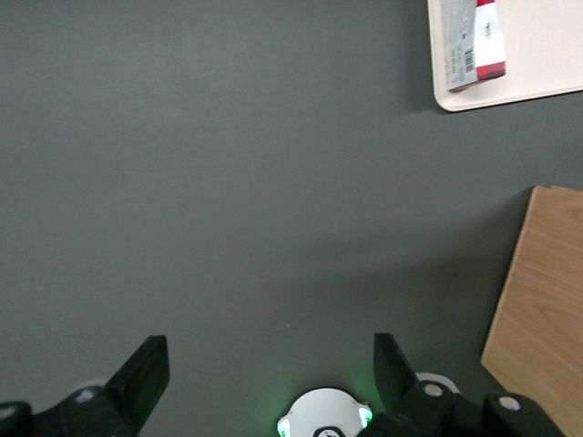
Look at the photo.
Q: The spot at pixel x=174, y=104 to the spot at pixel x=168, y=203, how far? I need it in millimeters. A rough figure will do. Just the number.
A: 161
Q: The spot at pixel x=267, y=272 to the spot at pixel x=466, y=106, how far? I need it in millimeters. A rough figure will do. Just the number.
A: 435
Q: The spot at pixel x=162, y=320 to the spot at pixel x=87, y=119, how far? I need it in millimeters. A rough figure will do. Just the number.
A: 363
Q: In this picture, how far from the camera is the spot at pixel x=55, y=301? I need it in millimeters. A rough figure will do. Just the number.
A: 627
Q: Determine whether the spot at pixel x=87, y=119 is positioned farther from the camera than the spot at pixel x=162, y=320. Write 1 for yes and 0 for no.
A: 0
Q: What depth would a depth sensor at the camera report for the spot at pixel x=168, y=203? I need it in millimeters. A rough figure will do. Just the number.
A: 593
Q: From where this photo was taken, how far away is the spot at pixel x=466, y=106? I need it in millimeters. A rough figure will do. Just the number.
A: 571
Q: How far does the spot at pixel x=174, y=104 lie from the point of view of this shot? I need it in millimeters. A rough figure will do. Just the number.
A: 555
